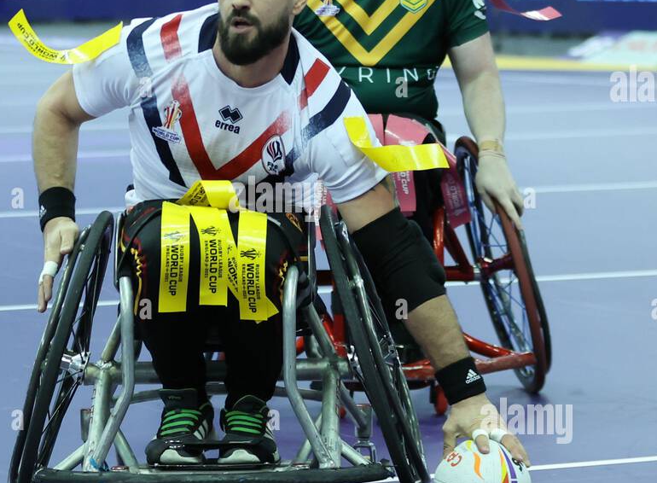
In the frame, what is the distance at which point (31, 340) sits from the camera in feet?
39.9

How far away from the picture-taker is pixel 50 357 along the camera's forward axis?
24.2 feet

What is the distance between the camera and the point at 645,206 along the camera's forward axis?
710 inches

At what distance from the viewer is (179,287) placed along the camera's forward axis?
25.2 ft

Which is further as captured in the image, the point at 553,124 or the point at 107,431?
the point at 553,124

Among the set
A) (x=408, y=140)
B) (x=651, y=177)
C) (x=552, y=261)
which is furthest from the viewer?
(x=651, y=177)

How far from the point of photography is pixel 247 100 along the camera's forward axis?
8.16 meters

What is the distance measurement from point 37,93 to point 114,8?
1646 cm

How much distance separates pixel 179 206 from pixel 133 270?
0.21 m

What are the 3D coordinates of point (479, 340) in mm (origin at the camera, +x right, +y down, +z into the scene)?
(477, 313, 10595)

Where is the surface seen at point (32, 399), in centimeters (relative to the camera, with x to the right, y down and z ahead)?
(-68, 36, 766)

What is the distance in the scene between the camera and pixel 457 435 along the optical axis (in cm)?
812

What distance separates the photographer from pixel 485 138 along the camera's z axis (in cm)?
993

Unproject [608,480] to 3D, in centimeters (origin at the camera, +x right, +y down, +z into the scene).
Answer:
(72, 61, 859)

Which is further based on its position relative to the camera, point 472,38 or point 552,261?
point 552,261

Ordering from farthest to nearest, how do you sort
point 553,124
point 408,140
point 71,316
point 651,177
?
1. point 553,124
2. point 651,177
3. point 408,140
4. point 71,316

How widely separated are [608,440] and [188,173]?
5.69 ft

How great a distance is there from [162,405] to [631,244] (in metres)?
5.51

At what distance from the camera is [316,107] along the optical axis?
8.23 meters

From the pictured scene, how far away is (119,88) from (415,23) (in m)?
2.33

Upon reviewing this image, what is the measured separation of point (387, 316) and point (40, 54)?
66.4 inches

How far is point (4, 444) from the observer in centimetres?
941

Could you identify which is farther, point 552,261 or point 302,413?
point 552,261
